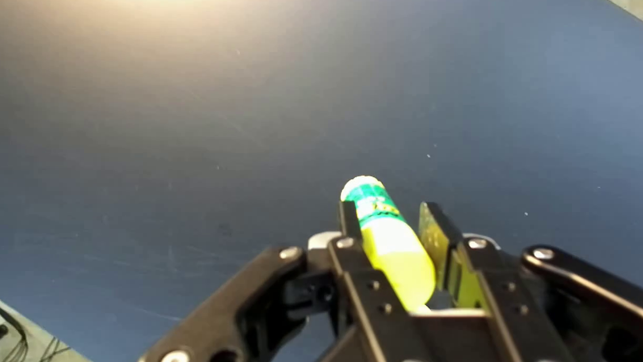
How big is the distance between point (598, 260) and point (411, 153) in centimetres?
22.9

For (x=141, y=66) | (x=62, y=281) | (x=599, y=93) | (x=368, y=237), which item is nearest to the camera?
(x=368, y=237)

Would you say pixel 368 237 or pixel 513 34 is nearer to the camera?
pixel 368 237

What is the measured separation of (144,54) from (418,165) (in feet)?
1.120

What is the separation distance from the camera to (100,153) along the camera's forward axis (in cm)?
48.1

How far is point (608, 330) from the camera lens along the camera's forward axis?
100 millimetres

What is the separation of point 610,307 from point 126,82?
1.633 feet

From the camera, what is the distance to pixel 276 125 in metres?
0.443

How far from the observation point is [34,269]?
20.58 inches

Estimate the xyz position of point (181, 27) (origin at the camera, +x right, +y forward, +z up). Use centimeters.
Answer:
(-15.9, 44.2, 17.5)

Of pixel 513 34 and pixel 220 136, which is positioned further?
pixel 220 136

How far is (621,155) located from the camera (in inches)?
15.56

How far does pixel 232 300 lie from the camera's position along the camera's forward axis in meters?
0.096

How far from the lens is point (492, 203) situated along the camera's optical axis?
0.421 metres

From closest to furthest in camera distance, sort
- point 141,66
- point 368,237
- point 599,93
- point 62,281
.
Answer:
point 368,237 < point 599,93 < point 141,66 < point 62,281

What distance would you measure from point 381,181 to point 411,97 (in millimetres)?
97

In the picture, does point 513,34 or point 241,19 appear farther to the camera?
point 241,19

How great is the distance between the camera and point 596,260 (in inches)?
16.36

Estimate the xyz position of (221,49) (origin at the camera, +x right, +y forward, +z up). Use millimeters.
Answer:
(-114, 439, 149)

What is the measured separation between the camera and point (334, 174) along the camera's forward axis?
44.2 cm

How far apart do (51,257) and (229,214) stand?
26.0 cm

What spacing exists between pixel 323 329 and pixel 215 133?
0.272 metres

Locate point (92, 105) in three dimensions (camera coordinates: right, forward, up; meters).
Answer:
(-0.280, 0.472, 0.092)
